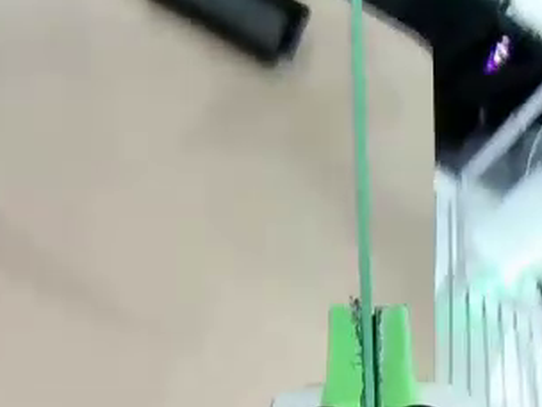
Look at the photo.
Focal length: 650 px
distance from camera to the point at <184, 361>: 436mm
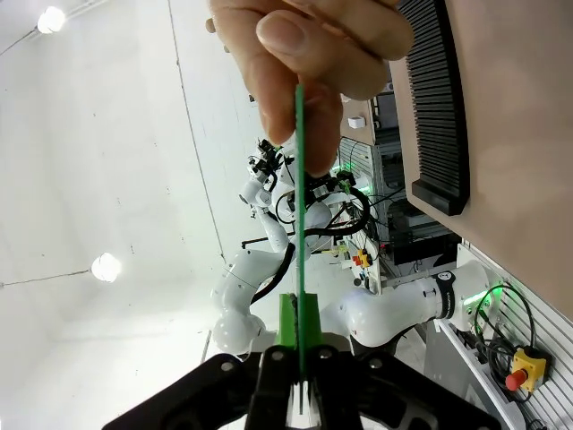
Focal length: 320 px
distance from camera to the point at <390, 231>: 1994mm
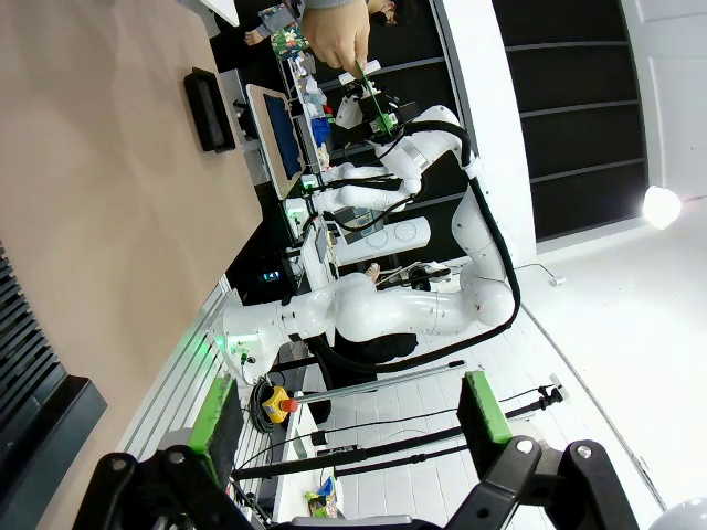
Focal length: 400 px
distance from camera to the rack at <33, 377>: 221mm
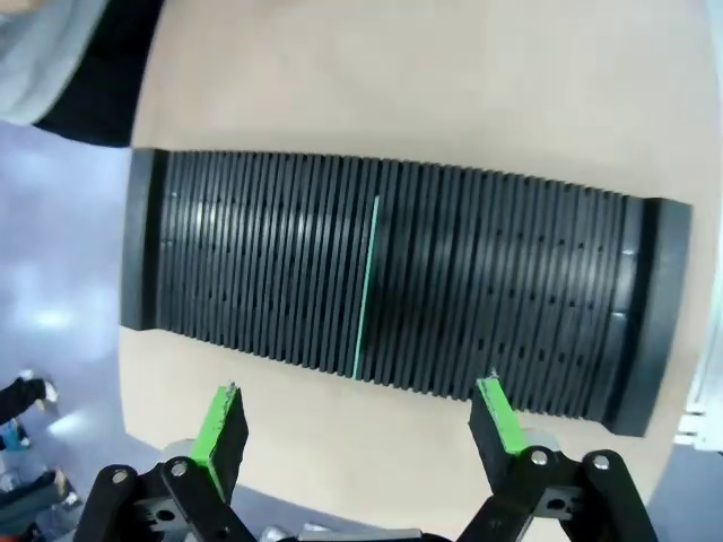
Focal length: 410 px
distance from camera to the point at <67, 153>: 1604mm
